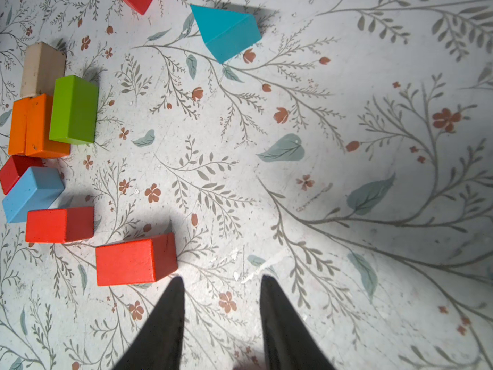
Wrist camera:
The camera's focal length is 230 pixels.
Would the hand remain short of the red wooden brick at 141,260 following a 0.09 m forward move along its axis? no
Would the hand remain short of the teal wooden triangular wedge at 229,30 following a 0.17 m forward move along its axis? no
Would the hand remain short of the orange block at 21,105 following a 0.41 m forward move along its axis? no
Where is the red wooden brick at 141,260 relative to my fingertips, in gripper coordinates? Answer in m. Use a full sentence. Shift 0.063 m to the left, 0.055 m down and 0.062 m forward.
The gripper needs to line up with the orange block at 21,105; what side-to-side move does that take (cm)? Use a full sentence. The lateral offset of the orange block at 21,105 from the gripper fingertips is 23.1 cm to the left.
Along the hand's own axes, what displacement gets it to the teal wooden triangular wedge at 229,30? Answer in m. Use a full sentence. It's 0.002 m to the right, 0.089 m up and 0.131 m forward in the gripper's frame.
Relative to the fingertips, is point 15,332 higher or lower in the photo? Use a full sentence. In the photo, point 15,332 appears lower than the fingertips.
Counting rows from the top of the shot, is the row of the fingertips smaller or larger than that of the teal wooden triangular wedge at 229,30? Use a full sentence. The row number is larger for the fingertips.
